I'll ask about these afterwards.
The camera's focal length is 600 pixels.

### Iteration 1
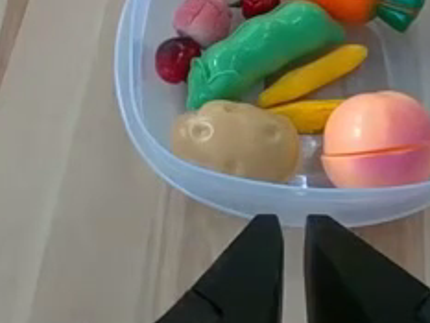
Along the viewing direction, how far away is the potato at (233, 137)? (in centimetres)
~27.1 centimetres
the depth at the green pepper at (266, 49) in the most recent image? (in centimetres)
~29.5 centimetres

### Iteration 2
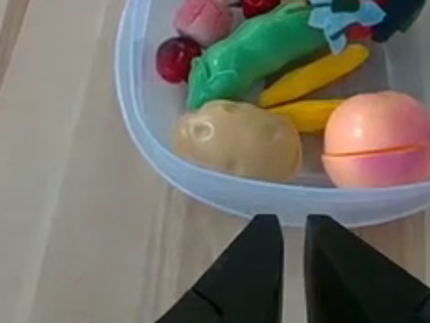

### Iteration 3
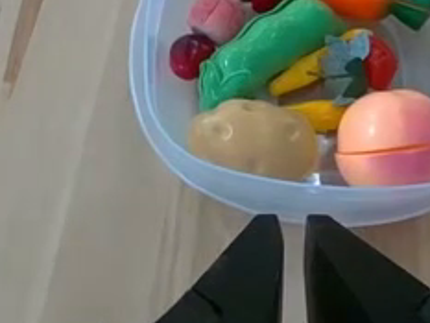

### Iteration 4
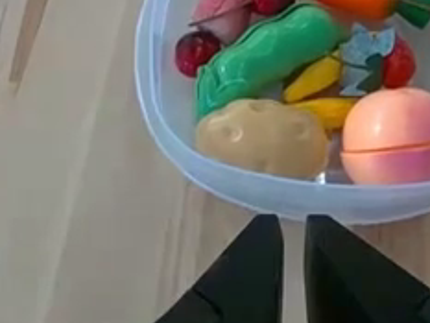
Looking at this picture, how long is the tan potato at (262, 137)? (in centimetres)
~6.3 centimetres
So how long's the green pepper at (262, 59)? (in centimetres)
~8.0 centimetres
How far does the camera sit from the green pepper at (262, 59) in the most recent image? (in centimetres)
~29.0 centimetres
